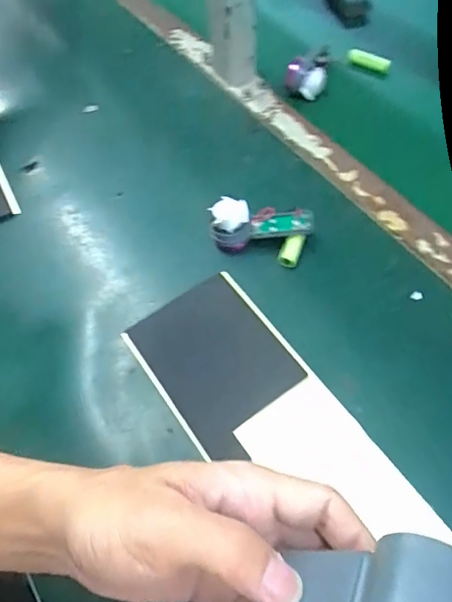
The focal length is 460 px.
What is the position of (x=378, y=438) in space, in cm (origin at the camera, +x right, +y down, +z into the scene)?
(11.3, 10.2, 34.3)

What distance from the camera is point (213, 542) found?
0.18 metres

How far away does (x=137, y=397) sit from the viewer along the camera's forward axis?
37.4 centimetres

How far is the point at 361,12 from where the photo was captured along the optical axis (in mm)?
615

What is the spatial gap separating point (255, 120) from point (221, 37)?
91mm

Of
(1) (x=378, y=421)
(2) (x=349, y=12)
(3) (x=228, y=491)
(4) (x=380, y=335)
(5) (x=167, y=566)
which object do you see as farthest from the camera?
(2) (x=349, y=12)

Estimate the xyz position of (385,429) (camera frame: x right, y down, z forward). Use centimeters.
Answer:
(11.9, 9.6, 34.5)

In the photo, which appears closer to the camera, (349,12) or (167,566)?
(167,566)

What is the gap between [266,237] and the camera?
1.389ft

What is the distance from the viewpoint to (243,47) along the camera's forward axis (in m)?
0.53

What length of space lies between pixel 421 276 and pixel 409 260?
20mm

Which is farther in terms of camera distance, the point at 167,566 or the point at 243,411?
the point at 243,411

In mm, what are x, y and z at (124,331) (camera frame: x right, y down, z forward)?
(-88, 26, 400)

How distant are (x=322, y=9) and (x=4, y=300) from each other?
1.867ft

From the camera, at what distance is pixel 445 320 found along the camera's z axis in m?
0.39

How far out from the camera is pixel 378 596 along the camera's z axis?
0.16 metres

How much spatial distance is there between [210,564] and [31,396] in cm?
26.2

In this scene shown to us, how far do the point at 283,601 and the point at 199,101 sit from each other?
1.673 ft

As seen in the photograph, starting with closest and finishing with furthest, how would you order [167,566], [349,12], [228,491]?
1. [167,566]
2. [228,491]
3. [349,12]

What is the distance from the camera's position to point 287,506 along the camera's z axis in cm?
20.9

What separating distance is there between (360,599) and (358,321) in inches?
9.87

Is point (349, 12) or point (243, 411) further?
point (349, 12)

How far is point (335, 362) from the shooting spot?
374 millimetres
